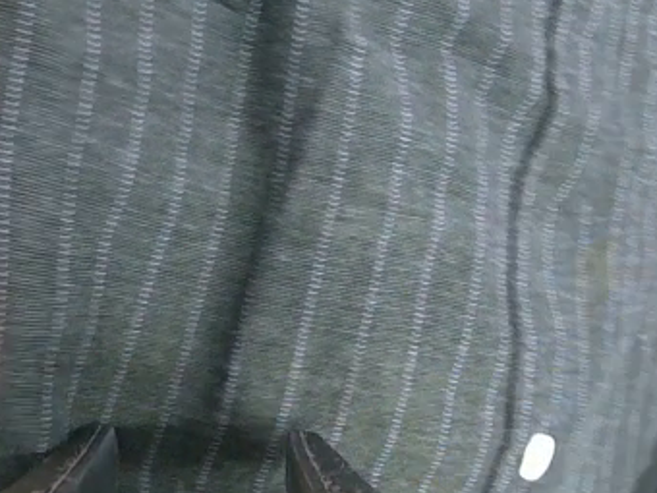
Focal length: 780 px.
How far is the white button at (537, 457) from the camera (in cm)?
22.8
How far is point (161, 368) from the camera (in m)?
0.148
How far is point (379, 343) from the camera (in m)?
0.169
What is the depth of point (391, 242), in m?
0.164
